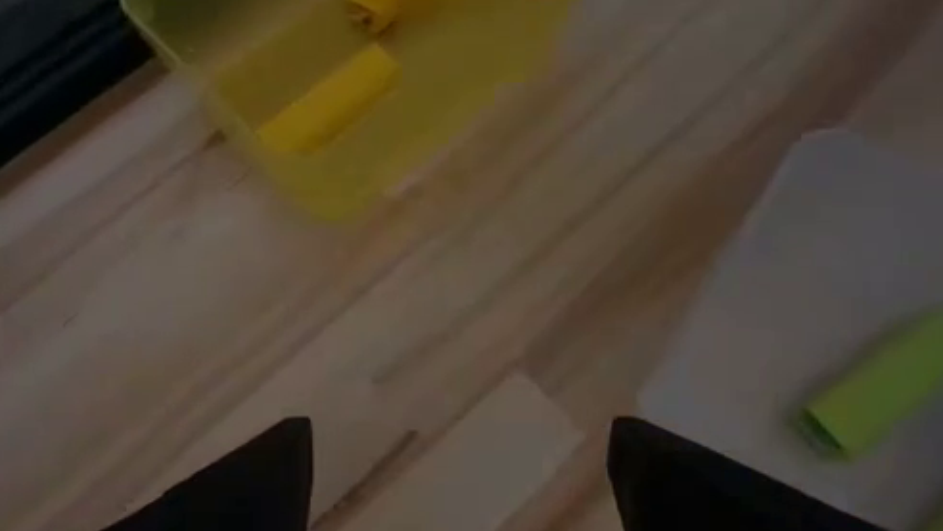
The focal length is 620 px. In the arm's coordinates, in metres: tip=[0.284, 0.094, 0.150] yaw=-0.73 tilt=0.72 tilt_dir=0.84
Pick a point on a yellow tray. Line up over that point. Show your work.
Yellow tray: pixel (437, 102)
Spot straight below the gripper: (435, 522)
Offset right in the picture ≈ 0.005 m
Offset up in the picture ≈ 0.199 m
Picture right, in the arm's axes = (cos(yaw), sin(yaw)) = (cos(-0.73), sin(-0.73)) = (0.745, -0.667)
Picture up, in the arm's axes = (-sin(yaw), cos(yaw)) = (0.667, 0.745)
Move = offset right · picture right + offset up · picture up = 0.005 · (0.745, -0.667) + 0.199 · (0.667, 0.745) = (0.136, 0.145) m
New position = tip + move = (0.284, 0.094) + (0.136, 0.145) = (0.420, 0.239) m
Length of the move = √(0.136² + 0.145²) = 0.199 m
Already lined up (within 0.02 m)? 0.199 ≥ 0.02, so no
